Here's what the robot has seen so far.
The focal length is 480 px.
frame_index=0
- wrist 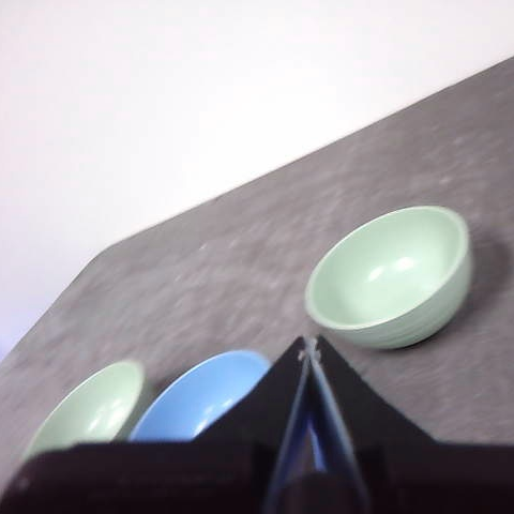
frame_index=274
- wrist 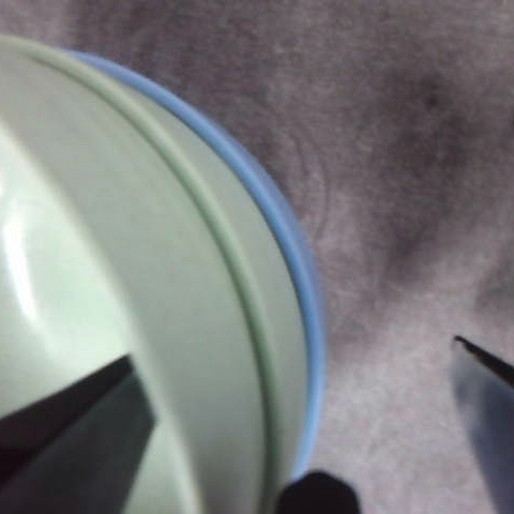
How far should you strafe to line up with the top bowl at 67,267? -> Left: 0.079 m
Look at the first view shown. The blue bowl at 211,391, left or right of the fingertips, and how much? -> Left: 0.083 m
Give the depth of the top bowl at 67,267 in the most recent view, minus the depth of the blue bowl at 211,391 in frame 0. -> -0.248 m
